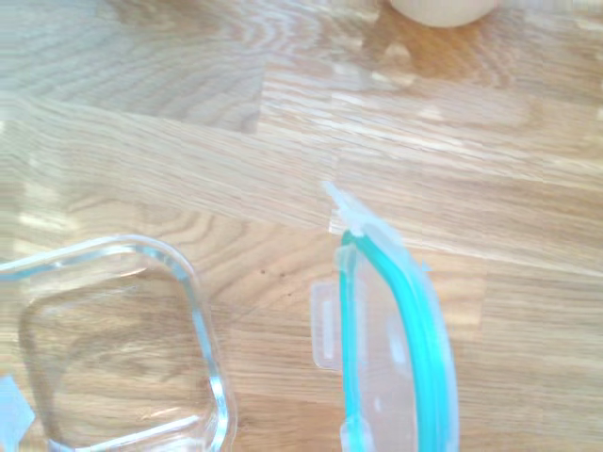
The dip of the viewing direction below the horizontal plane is 87°.
